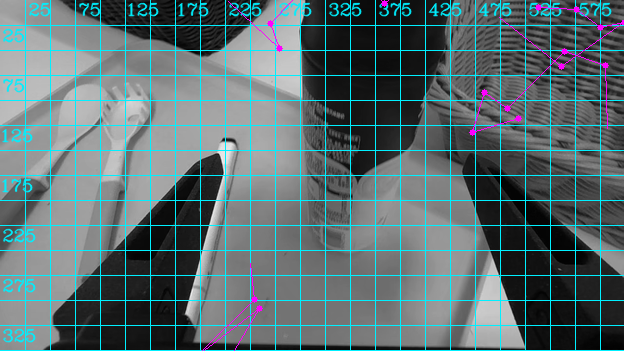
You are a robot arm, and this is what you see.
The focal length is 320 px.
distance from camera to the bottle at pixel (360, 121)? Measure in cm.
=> Depth: 10.6 cm.
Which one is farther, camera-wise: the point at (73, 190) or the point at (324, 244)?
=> The more distant is the point at (73, 190).
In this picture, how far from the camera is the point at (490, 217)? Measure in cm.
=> Around 9.9 cm.
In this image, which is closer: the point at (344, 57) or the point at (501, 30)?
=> It's the point at (344, 57).
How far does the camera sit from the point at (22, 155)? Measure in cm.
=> About 26.4 cm from the camera.
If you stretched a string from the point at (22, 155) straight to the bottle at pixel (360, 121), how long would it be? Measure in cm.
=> I get 30.5 cm.
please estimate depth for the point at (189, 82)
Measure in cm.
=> Maybe 31.2 cm.
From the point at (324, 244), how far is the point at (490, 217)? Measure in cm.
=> roughly 12.0 cm
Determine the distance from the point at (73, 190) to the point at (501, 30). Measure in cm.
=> Straight line: 38.2 cm.
